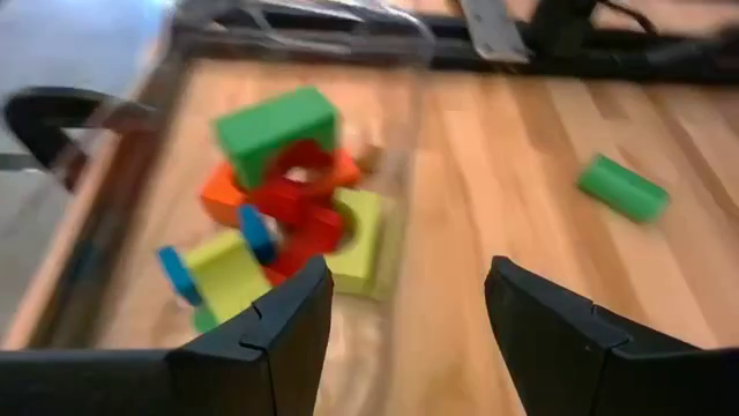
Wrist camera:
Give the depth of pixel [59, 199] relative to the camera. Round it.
About 23 cm from the camera.

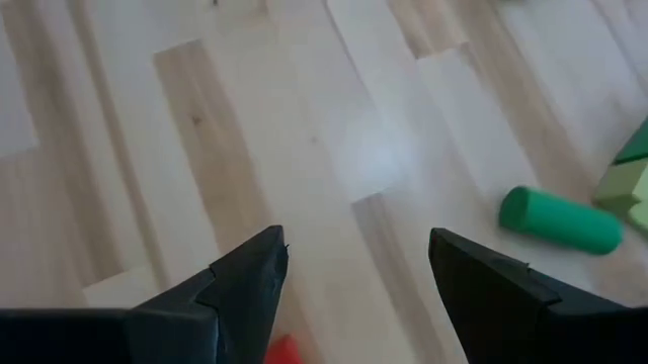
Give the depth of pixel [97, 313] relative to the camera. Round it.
About 4 cm from the camera.

